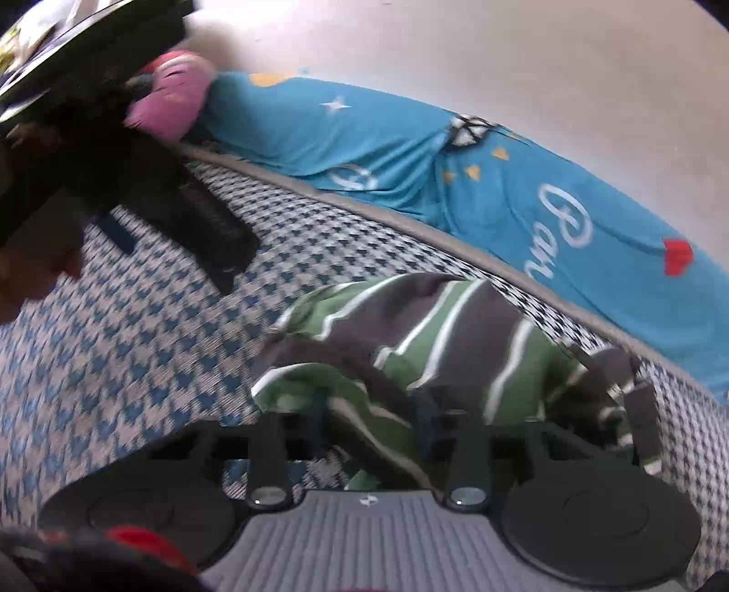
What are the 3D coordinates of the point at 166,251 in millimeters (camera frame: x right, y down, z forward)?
(-199, -66, 293)

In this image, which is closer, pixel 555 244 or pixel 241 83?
pixel 555 244

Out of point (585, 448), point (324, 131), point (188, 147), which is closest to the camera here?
point (585, 448)

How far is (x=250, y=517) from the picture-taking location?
0.166 ft

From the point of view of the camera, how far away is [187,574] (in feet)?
0.111

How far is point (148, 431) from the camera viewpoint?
0.529 ft

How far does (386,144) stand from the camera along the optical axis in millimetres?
426

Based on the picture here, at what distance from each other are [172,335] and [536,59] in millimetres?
568

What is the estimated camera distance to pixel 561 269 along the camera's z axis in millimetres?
373

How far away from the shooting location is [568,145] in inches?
15.24

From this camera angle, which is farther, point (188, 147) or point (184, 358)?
point (188, 147)

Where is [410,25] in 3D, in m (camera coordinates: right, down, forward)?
(0.069, -0.476, 0.402)

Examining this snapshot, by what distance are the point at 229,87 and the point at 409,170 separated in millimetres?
409

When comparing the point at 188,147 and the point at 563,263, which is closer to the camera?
the point at 563,263

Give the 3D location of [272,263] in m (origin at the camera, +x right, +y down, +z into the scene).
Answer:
(-0.089, -0.050, 0.309)

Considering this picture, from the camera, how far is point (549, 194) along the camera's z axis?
1.183 ft

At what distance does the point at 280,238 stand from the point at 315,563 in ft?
1.108

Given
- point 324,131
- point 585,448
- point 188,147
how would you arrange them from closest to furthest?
point 585,448 → point 324,131 → point 188,147

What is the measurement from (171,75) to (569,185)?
0.672m

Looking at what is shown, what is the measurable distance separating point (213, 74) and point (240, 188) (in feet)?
1.071

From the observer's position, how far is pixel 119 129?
90 millimetres

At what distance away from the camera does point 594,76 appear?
318mm
